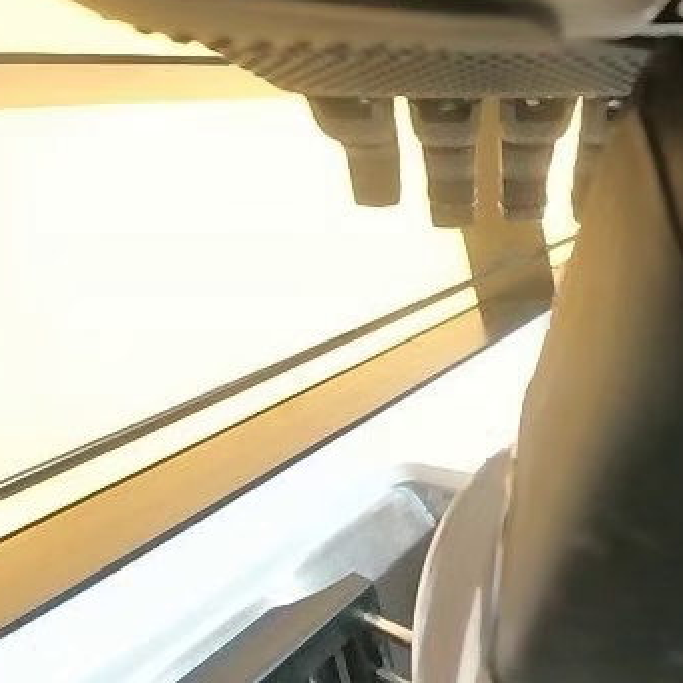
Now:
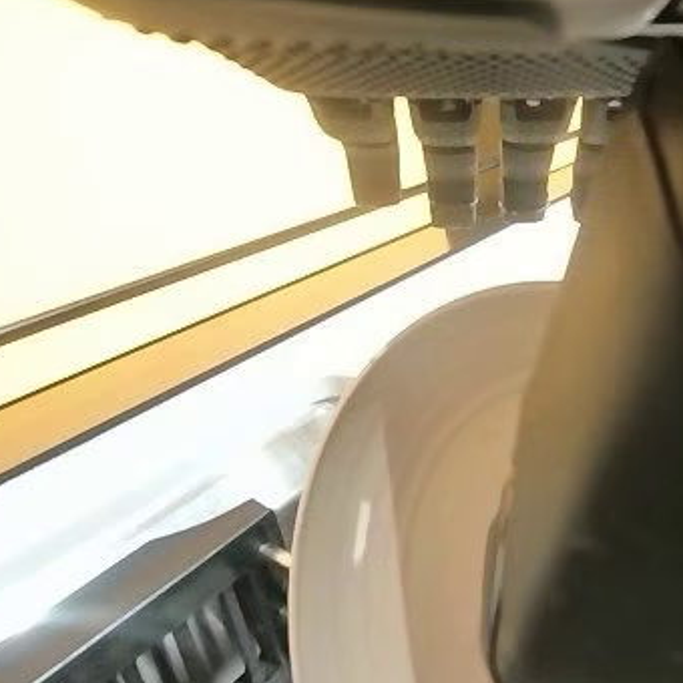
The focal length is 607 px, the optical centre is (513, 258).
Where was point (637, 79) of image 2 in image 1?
on the gripper
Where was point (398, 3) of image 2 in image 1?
on the gripper
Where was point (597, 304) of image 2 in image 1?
on the gripper
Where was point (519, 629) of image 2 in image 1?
on the gripper
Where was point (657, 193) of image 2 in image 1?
on the gripper
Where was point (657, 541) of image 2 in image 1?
on the gripper
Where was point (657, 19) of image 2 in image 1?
on the gripper
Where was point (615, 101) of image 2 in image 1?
on the gripper
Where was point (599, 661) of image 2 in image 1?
on the gripper
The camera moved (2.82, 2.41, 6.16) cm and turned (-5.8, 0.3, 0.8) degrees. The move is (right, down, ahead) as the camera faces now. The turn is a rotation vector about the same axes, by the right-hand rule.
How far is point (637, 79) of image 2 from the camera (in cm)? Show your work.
Match in image 1: it moves with the camera, so can't triangulate
Estimated depth: about 7.0 cm
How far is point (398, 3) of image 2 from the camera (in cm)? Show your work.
Match in image 1: it moves with the camera, so can't triangulate
Estimated depth: about 6.4 cm
